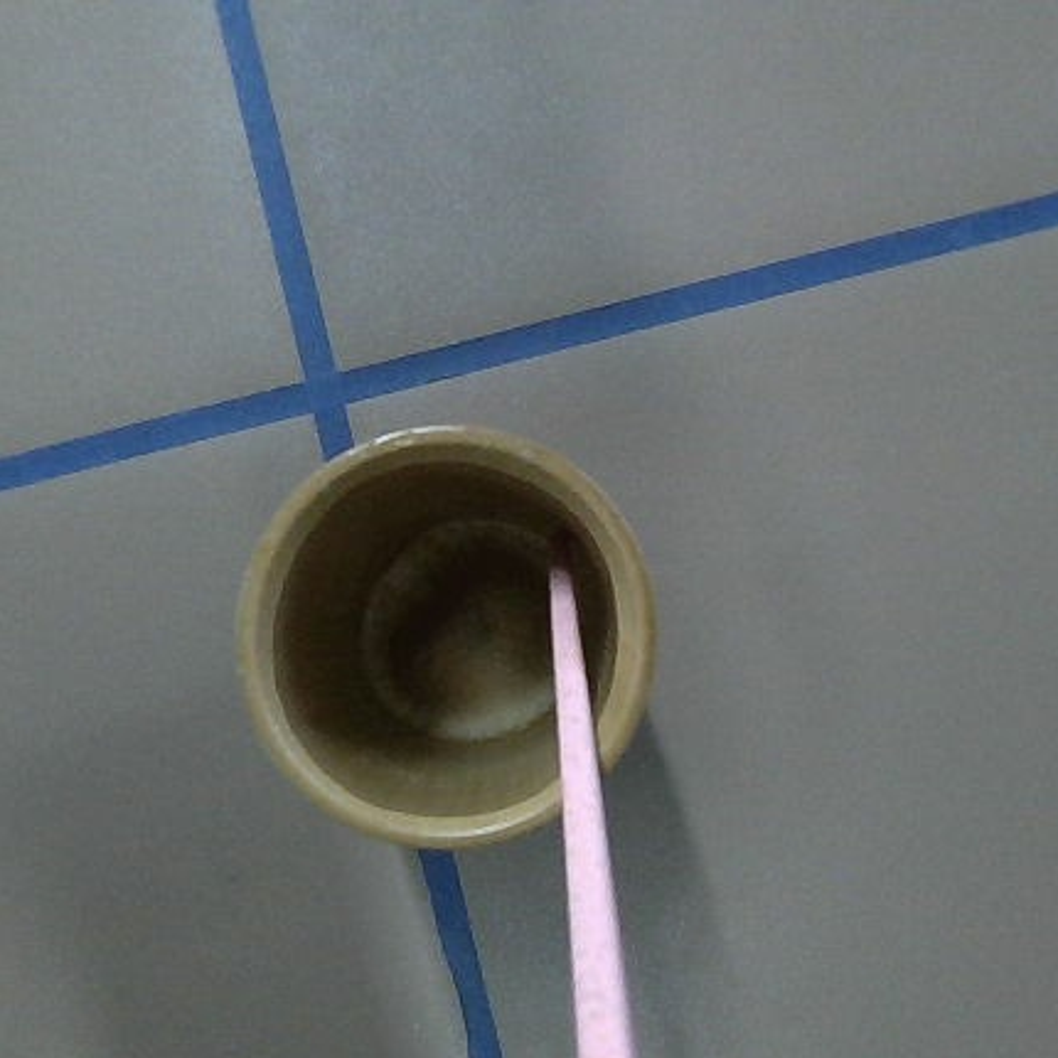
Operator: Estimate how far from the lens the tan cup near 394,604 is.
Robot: 12.0 in
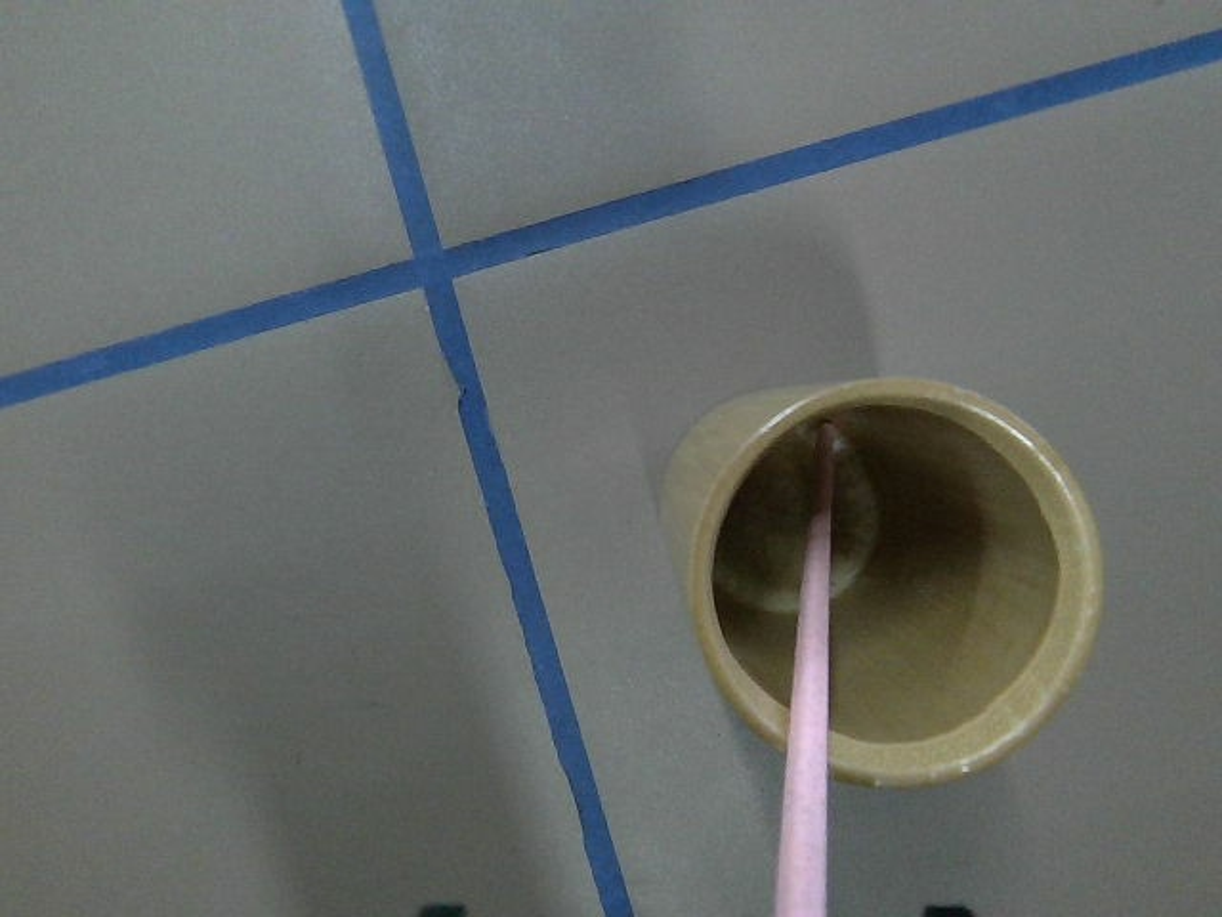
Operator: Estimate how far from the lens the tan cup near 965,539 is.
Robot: 9.0 in
